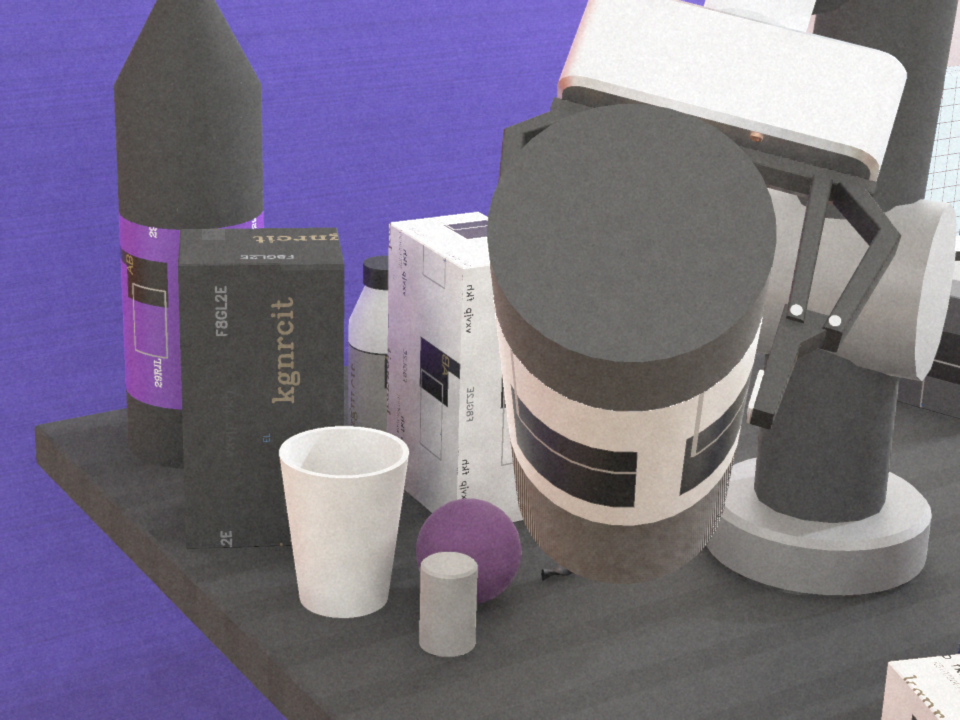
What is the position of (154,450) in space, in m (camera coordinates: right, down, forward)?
(-0.203, 0.056, 1.174)

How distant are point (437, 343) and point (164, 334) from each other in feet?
0.585

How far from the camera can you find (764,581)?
103.9 cm

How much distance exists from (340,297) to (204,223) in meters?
0.135

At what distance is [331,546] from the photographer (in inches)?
38.51

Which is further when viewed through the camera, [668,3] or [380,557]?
[380,557]

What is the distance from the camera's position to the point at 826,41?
748mm

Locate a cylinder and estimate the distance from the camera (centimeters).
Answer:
(448, 604), 95.0 centimeters

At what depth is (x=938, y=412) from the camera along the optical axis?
1.294m

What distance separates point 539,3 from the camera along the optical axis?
4.882 ft

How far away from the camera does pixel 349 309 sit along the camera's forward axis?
1.483m

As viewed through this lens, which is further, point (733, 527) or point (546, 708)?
point (733, 527)

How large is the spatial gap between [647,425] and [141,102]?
0.578m

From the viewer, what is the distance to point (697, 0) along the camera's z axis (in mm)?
1572

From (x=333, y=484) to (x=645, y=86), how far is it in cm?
31.0

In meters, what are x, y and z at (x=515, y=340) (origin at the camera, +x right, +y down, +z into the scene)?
(0.011, -0.006, 0.589)

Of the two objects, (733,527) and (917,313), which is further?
(733,527)

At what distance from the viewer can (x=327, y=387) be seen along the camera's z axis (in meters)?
1.044
